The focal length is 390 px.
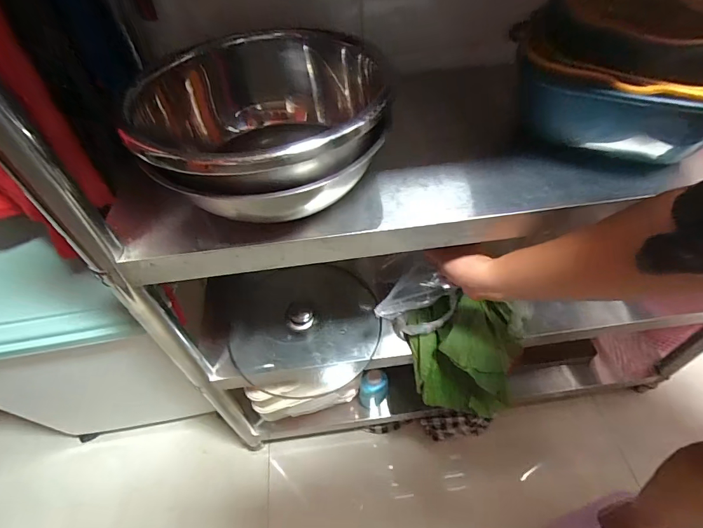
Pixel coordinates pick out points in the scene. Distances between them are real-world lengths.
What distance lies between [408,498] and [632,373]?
23.63 inches

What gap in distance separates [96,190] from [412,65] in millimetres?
507

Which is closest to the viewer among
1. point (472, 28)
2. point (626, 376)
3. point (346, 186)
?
point (346, 186)

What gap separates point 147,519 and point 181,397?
0.261m

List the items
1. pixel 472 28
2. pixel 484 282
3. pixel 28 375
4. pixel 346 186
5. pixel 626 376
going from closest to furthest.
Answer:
pixel 346 186 → pixel 484 282 → pixel 472 28 → pixel 28 375 → pixel 626 376

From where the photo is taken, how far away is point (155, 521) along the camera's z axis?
2.818 ft

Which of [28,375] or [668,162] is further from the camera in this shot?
[28,375]

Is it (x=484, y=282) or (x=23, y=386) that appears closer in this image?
(x=484, y=282)

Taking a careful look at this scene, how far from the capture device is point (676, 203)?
0.334 metres

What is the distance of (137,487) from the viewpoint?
2.931 ft

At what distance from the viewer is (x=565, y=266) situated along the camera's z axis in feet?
1.312

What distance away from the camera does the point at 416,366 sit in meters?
0.621

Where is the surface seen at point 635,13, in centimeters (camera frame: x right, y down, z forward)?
(33.7, -29.7, 46.3)

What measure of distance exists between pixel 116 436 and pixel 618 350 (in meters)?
1.222

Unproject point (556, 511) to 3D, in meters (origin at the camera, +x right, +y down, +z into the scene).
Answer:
(0.482, 0.581, 0.918)

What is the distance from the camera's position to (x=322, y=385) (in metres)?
0.751

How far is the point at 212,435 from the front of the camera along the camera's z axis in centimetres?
93.3

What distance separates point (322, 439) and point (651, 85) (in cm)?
88.0

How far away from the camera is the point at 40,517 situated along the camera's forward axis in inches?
34.62

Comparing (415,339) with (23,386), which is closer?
(415,339)

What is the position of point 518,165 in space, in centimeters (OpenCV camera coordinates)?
(20.1, -11.9, 46.9)

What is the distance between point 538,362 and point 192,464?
83.3 centimetres

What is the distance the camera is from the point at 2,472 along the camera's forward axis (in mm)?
927
